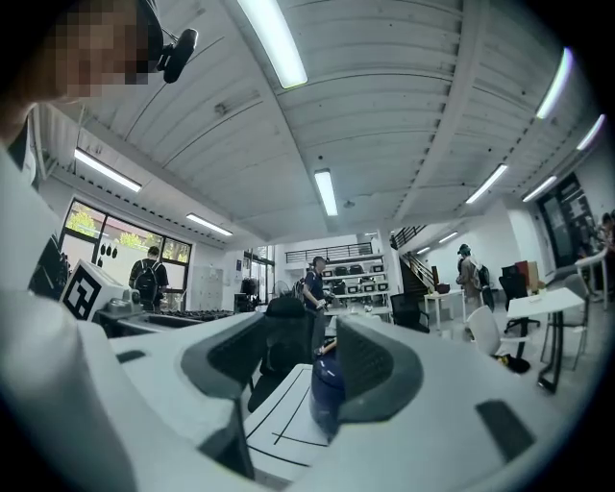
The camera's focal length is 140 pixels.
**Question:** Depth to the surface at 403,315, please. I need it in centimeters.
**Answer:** The surface at 403,315 sits about 194 cm away.

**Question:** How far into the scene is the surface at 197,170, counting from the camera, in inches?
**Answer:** The surface at 197,170 sits about 69 in away.

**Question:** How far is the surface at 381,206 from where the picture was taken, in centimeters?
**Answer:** Roughly 296 cm from the viewpoint.

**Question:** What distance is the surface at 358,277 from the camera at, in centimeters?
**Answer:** The camera is 311 cm from the surface at 358,277.

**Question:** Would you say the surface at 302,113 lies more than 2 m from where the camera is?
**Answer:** no

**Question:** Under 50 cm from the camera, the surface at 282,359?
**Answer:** no

